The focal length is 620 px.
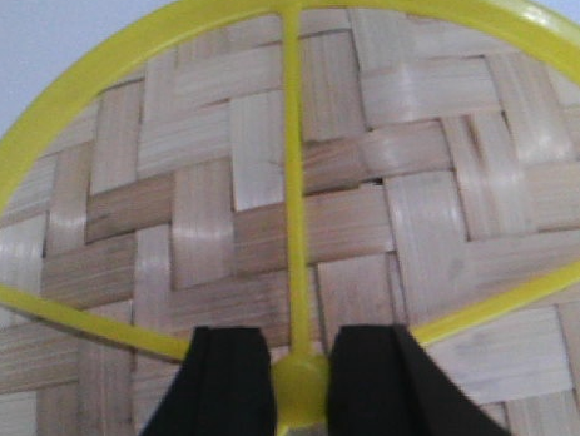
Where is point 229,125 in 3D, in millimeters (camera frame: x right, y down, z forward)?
(-14, -22, 147)

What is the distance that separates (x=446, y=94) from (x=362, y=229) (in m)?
0.04

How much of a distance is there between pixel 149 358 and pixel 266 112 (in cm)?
6.3

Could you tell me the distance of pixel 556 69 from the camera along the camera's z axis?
0.15 m

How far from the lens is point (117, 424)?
0.454 ft

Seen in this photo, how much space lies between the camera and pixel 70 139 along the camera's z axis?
159 mm

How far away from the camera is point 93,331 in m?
0.14

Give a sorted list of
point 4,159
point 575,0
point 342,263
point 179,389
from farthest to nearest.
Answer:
point 575,0, point 4,159, point 342,263, point 179,389

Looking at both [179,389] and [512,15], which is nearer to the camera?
[179,389]

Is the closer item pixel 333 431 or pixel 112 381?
pixel 333 431

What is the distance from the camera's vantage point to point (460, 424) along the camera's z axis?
3.20 inches

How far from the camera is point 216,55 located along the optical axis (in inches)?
6.16

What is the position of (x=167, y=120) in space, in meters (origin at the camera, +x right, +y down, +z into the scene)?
(-0.030, -0.024, 0.152)

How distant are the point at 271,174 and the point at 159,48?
0.164 feet

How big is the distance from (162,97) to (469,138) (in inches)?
2.98

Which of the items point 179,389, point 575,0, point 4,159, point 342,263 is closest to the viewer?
point 179,389

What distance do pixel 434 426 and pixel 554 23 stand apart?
0.365 ft

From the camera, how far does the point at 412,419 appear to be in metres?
0.09

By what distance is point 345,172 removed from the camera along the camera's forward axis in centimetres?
13.9

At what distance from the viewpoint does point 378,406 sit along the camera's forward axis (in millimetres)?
92

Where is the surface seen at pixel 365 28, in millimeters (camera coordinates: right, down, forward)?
(19, -47, 153)

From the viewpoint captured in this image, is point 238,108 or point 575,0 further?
point 575,0
